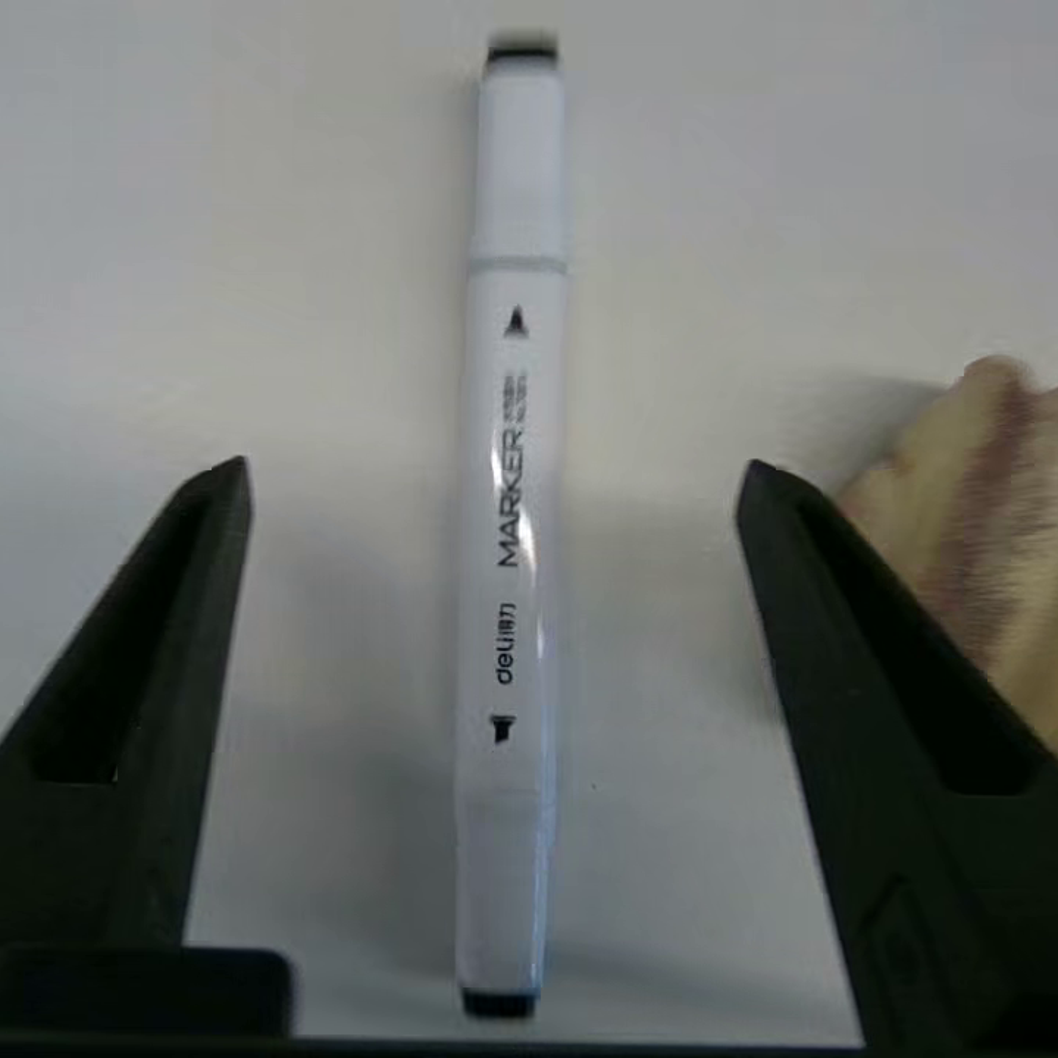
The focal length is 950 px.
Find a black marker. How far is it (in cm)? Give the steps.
Location: (510, 531)
Opposite edges: (460, 526), (557, 528)
Size in pixels = √((557 − 460)² + (528 − 526)²) = 97 px
Actual size ≈ 1.6 cm
Distance = focal length × actual size ÷ size in pixels = 950 × 1.6 ÷ 97 = 15.7 cm
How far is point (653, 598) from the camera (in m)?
0.16
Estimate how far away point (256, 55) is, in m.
0.18
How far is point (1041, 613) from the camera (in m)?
0.12
